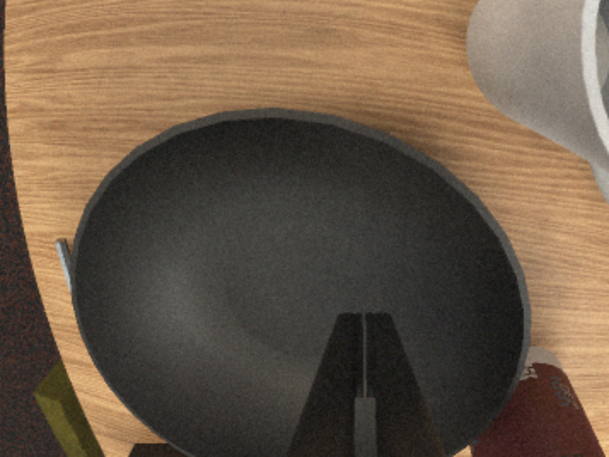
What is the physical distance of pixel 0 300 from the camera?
154.1cm

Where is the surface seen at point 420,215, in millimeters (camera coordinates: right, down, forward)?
(47, -5, 164)

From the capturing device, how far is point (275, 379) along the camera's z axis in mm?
228

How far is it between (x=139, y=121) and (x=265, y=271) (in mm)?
96

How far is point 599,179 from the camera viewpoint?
5.32 inches

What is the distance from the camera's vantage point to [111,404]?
11.08 inches

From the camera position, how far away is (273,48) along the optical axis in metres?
0.165

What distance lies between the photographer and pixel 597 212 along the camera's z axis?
6.63 inches

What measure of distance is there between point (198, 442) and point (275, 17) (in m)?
0.215

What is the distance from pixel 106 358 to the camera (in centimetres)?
18.6

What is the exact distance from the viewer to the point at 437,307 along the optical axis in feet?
0.614

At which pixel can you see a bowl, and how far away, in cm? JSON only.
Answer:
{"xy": [266, 277], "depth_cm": 20.6}

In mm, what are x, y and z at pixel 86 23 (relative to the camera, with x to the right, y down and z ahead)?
(-111, -100, 171)
